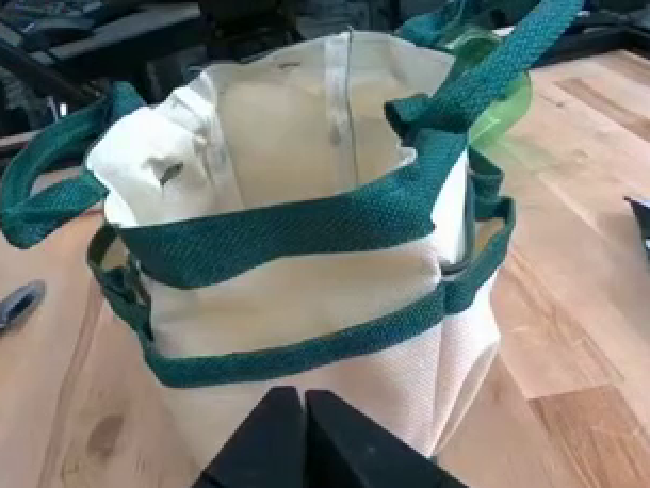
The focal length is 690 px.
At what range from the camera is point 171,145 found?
0.313m

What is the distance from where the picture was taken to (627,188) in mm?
478

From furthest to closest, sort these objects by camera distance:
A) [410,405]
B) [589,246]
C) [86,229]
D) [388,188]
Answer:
[86,229] > [589,246] > [410,405] > [388,188]

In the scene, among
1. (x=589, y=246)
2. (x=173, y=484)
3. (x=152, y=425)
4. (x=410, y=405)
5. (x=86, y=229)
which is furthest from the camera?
(x=86, y=229)

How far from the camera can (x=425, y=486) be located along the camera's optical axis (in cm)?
7.1

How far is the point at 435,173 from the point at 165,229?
0.256ft

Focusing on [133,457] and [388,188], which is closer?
[388,188]

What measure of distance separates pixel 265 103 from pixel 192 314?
16.7 cm

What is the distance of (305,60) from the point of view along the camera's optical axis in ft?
1.096

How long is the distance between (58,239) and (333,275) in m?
0.419

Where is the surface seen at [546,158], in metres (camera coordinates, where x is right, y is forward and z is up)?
(0.162, 0.541, 0.062)

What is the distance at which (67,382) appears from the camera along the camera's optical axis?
0.376 metres

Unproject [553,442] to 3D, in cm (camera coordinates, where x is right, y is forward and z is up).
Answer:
(9.4, 29.3, -8.3)

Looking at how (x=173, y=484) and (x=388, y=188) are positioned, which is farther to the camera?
(x=173, y=484)

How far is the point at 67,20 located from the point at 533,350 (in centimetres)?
99.7

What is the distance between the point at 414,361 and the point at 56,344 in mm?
285

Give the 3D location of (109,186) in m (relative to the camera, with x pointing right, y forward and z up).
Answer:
(-0.077, 0.243, 0.021)

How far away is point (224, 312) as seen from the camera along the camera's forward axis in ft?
0.657

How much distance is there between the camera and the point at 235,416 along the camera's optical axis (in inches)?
8.08

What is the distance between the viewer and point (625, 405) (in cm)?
30.5

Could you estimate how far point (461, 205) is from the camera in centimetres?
22.1

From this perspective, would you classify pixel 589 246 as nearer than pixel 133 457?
No

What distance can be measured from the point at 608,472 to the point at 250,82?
0.232 m
